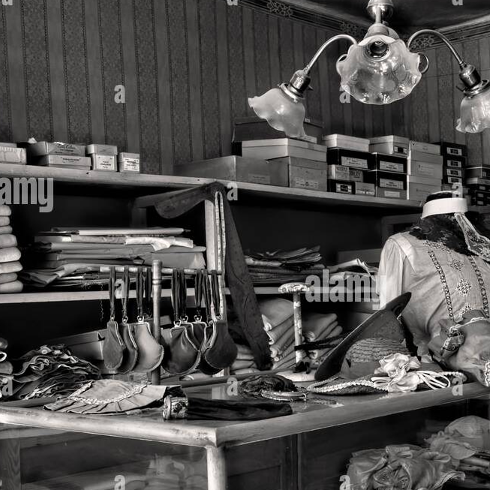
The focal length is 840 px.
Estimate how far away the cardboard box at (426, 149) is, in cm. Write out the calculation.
Endpoints: (409, 146), (440, 149)
Actual size: about 18.5 cm
Size in the image = sqrt((440 - 409)^2 + (149 - 146)^2) = 31 px
Depth = focal length * actual size / size in the image = 840 * 18.5 / 31 = 501.3 cm
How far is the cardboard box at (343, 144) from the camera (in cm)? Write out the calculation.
Endpoints: (322, 140), (370, 144)
Actual size: about 25.4 cm
Size in the image = sqrt((370 - 322)^2 + (144 - 140)^2) = 48 px
Depth = focal length * actual size / size in the image = 840 * 25.4 / 48 = 444.5 cm
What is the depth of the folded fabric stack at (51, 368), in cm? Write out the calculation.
Endpoints: (14, 376), (100, 370)
Actual size: about 33.0 cm
Size in the image = sqrt((100 - 14)^2 + (376 - 370)^2) = 86 px
Depth = focal length * actual size / size in the image = 840 * 33.0 / 86 = 322.3 cm
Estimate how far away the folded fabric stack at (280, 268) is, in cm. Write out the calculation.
Endpoints: (248, 271), (324, 262)
Actual size: about 38.4 cm
Size in the image = sqrt((324 - 248)^2 + (271 - 262)^2) = 77 px
Depth = focal length * actual size / size in the image = 840 * 38.4 / 77 = 418.9 cm
